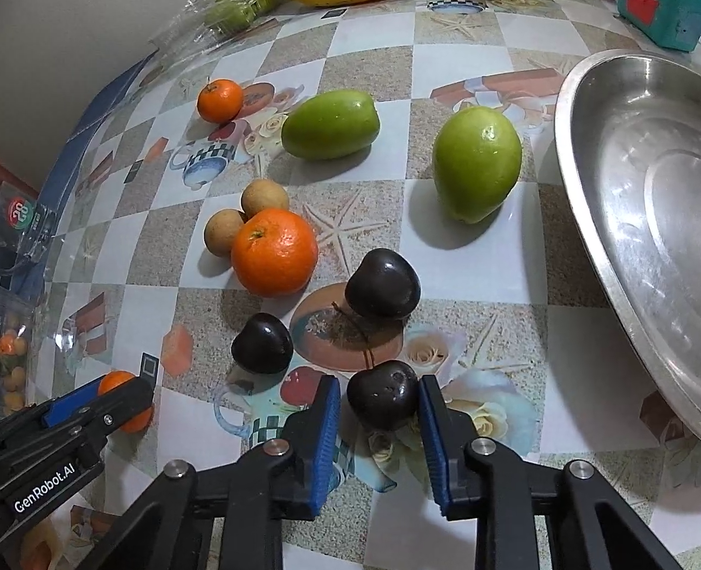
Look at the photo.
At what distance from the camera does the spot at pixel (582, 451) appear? 9.8 cm
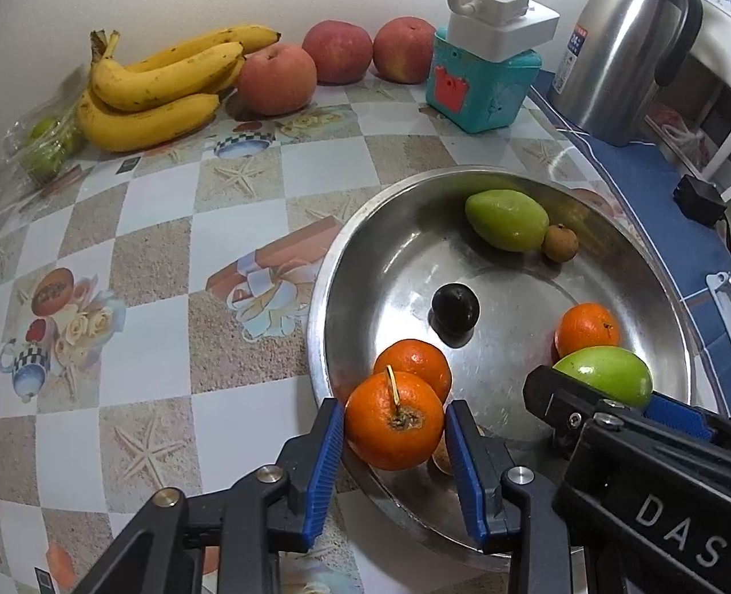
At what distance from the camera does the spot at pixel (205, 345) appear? 18.1 cm
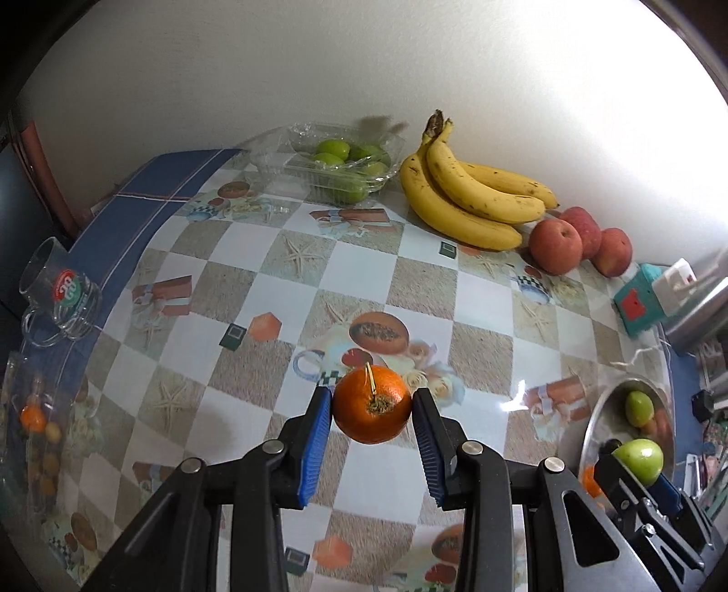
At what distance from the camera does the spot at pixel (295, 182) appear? 35.2 cm
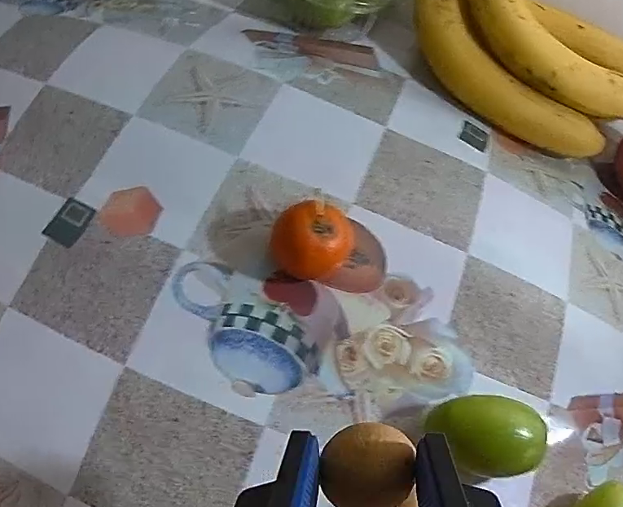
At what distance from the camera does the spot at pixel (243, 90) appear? 28.8 cm
